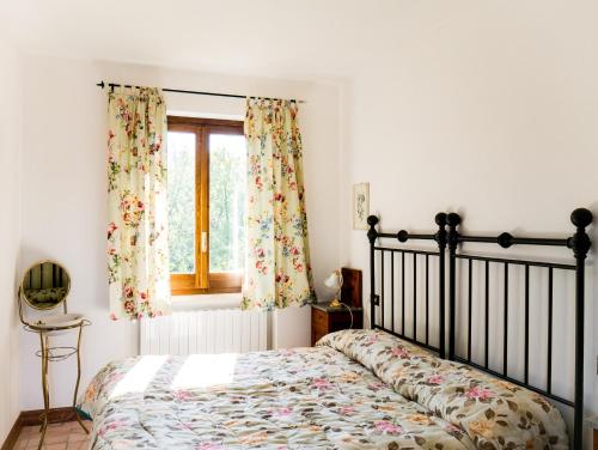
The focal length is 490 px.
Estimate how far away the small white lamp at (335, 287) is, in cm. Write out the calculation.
Endpoints: (334, 270), (334, 307)
Actual span ≈ 28.3 cm
Apparent span = 307 − 270 = 37 px
Depth = focal length × actual span / apparent span = 490 × 28.3 / 37 = 374.8 cm
